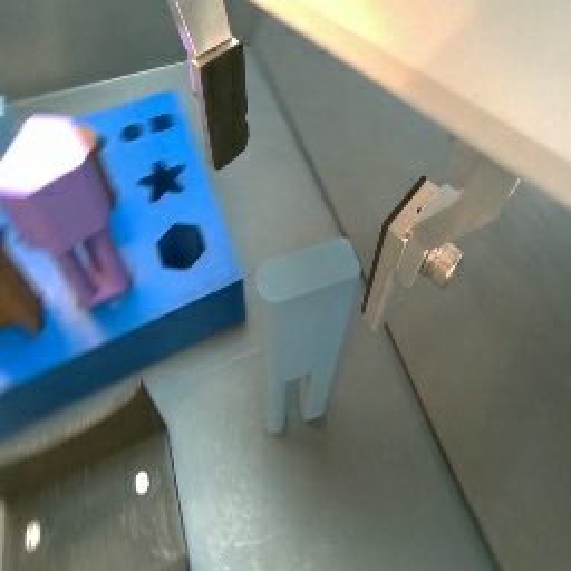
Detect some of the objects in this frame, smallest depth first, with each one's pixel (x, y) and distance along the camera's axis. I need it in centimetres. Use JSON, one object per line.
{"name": "light blue plastic peg", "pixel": [308, 295], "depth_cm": 17.1}
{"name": "purple hexagonal peg", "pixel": [56, 192], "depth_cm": 20.4}
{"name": "dark metal tray", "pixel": [97, 489], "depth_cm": 26.0}
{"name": "blue shape sorter board", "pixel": [168, 228], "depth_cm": 31.7}

